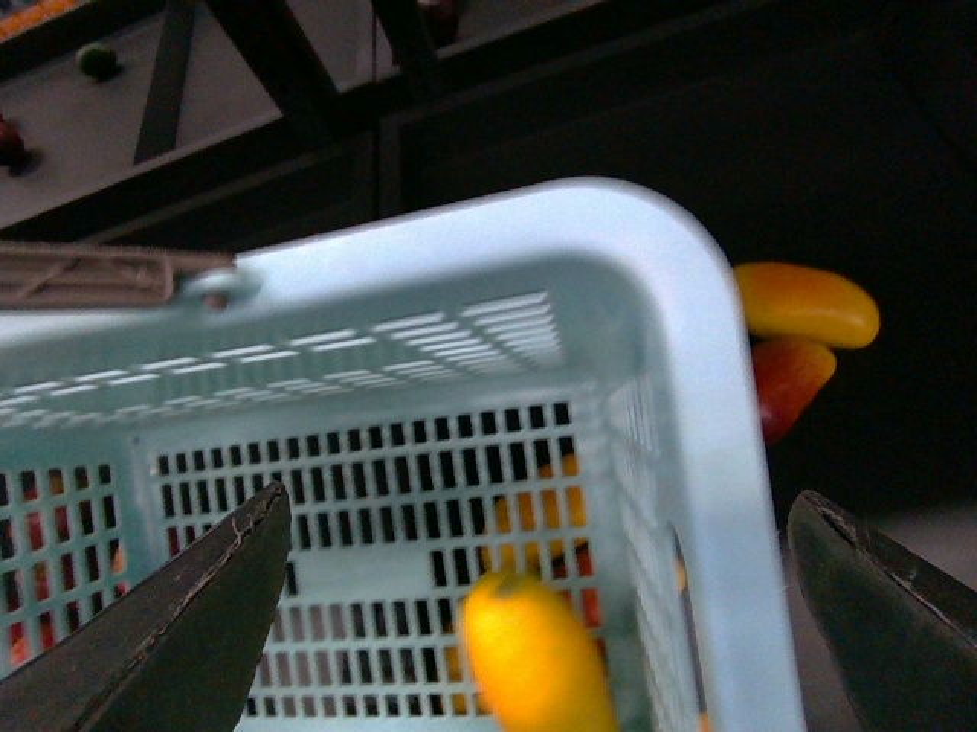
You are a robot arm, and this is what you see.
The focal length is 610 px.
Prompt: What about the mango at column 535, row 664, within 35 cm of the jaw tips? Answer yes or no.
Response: yes

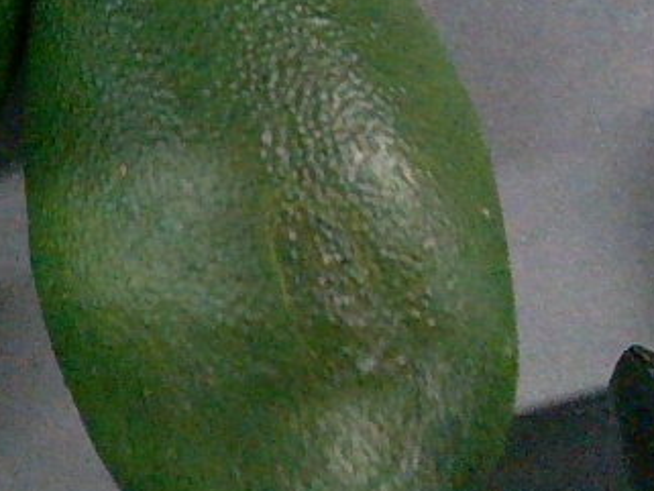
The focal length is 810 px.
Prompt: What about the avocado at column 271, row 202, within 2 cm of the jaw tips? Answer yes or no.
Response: no

